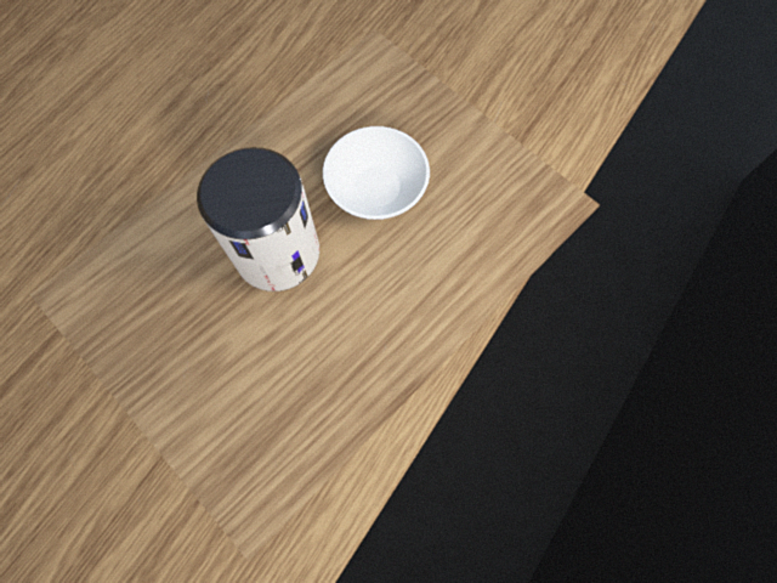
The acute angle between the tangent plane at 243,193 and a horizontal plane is 0°.
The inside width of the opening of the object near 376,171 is 0.088 m.
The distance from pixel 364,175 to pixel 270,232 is 0.162 m.
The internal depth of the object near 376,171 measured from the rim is 0.025 m.
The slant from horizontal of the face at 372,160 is 34°.
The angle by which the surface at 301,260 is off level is 90°.
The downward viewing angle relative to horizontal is 70°.
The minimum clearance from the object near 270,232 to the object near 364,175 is 0.026 m.
